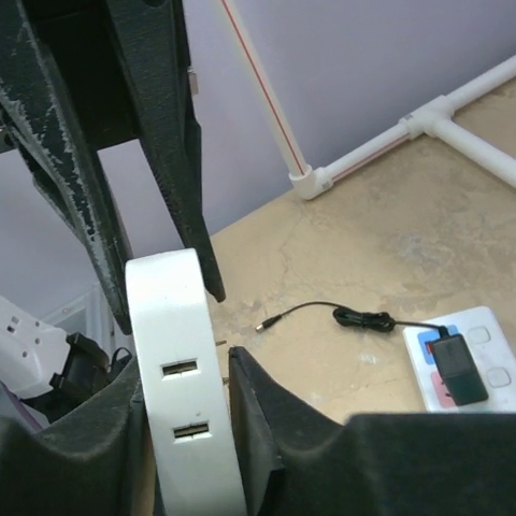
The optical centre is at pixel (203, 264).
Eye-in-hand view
<question>With the camera at the origin and axes x right, y up, z backward, what are the coordinates of the plug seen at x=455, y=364 in meters?</question>
<answer>(0.189, -0.075, -0.348)</answer>
<question>What is the camera-relative position of the white power strip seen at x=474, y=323, in meters, with the axes x right, y up, z backward?</question>
<answer>(0.241, -0.052, -0.413)</answer>
